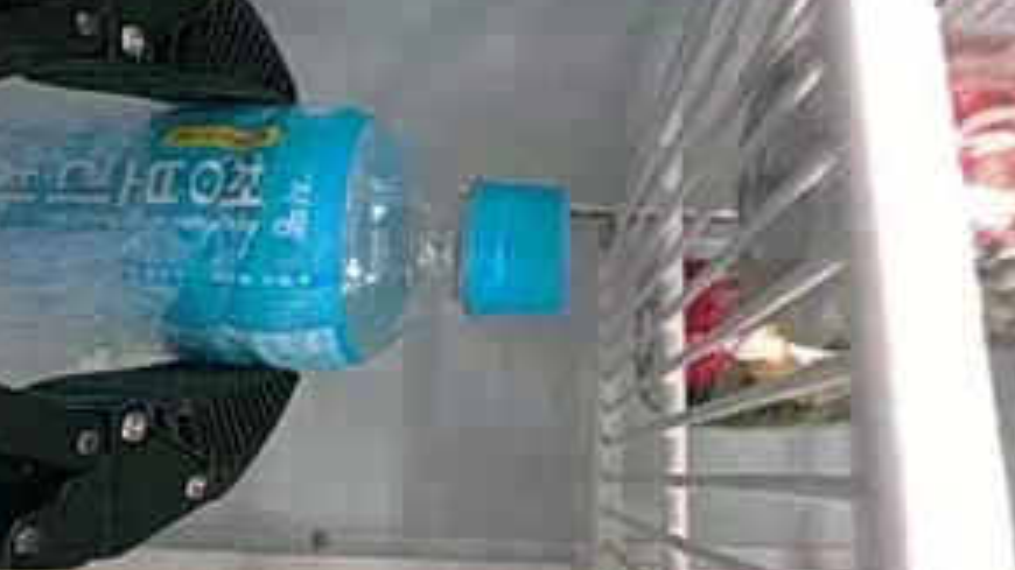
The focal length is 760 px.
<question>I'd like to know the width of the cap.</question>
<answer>24 millimetres</answer>
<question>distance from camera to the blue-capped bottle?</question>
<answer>157 millimetres</answer>
